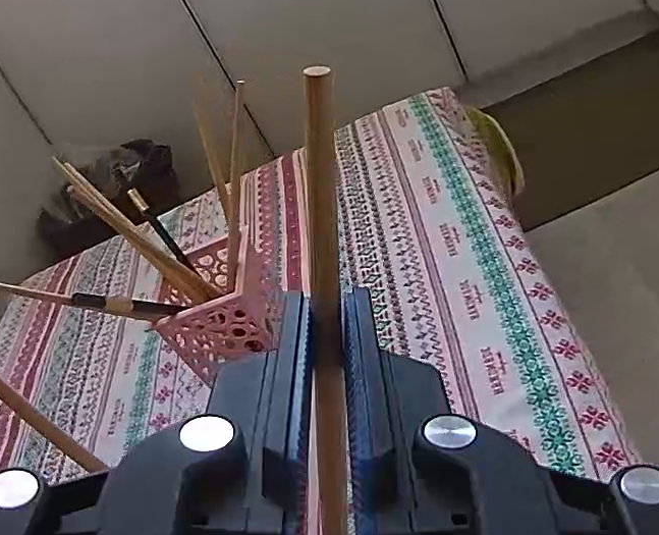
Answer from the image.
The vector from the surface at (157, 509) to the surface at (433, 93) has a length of 67.2 centimetres.
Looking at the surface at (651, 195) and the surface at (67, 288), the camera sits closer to the surface at (67, 288).
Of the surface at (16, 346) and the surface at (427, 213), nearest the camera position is the surface at (427, 213).
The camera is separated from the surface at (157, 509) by 6.7 centimetres.
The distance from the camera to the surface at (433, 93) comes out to 68.5 centimetres.
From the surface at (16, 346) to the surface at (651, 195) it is 87.4 centimetres.
